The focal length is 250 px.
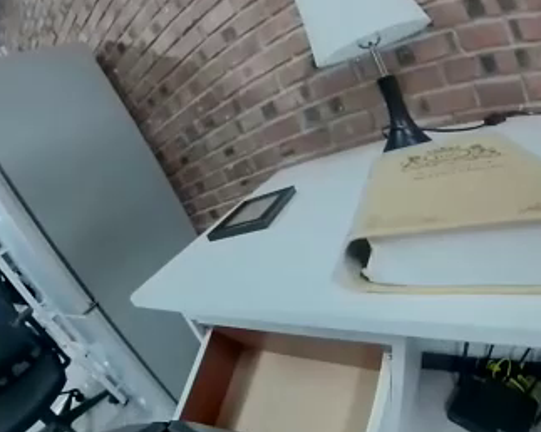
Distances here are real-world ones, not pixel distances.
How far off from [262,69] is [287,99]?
10.3 cm

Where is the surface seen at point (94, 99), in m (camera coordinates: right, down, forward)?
(-0.531, -0.429, 0.714)

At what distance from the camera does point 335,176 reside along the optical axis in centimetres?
50.2

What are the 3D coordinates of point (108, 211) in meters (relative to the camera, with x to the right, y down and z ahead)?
(-0.471, -0.037, 0.663)

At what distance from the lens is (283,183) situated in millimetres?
626

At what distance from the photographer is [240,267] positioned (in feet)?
0.978

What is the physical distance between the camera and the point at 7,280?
663 mm

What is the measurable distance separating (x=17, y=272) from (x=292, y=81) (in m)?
1.216

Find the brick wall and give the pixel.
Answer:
(195, 17)

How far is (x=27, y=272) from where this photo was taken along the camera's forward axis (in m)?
0.625

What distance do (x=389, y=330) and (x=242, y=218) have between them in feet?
1.081

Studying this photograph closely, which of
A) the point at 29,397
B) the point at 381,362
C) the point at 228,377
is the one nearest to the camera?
the point at 381,362

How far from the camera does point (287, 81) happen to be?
0.696 metres

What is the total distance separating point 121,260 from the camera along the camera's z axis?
0.662 meters

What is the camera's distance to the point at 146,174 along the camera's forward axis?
2.700 ft

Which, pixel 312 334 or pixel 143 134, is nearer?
pixel 312 334

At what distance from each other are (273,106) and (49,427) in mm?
1666

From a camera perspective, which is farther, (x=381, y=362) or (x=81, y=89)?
(x=81, y=89)
